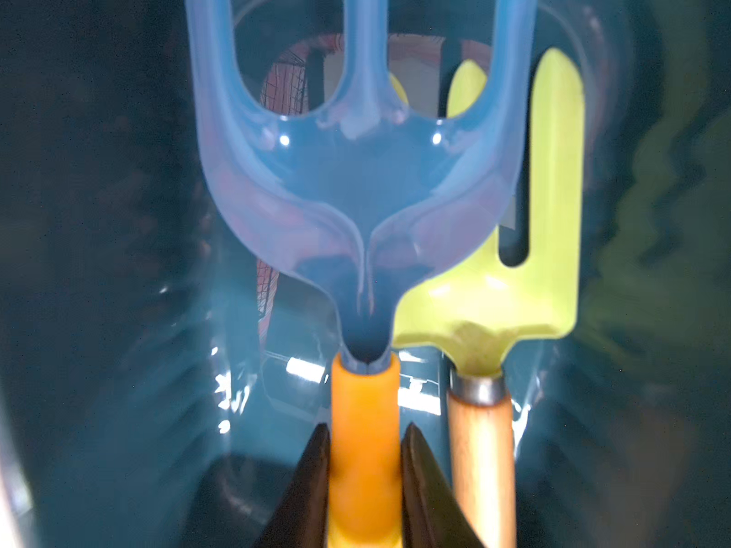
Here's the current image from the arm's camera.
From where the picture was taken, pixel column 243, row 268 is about 12.6 cm away.
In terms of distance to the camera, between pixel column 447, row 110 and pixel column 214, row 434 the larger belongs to pixel column 214, row 434.
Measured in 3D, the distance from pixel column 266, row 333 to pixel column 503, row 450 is 10.5 cm.
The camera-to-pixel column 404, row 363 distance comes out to 13.2 cm.
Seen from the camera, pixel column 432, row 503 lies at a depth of 6.4 cm.
